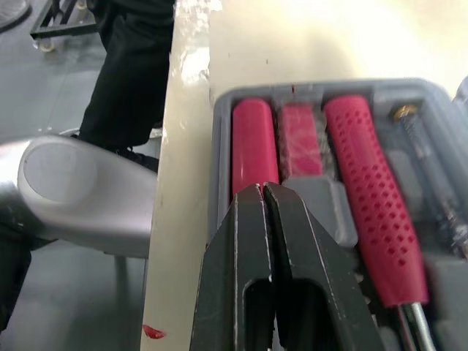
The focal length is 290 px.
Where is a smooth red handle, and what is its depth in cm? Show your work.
Position in the image: (254, 147)
Edges: (232, 148), (276, 148)
Apparent span = 276 − 232 = 44 px
Real span ≈ 2.1 cm
Distance from the camera = focal length × real span ÷ apparent span = 290 × 2.1 ÷ 44 = 13.8 cm
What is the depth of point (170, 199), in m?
0.144
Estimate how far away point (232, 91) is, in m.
0.151
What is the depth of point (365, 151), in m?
0.126
